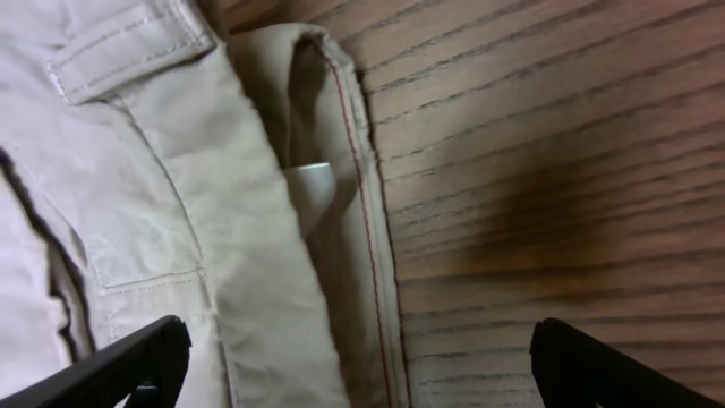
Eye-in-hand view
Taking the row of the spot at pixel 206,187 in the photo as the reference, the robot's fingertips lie below it.
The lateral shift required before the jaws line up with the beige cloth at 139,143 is 6 centimeters to the left.
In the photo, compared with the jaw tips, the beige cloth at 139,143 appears higher.
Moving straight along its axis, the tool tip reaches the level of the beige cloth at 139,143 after 3 centimeters.
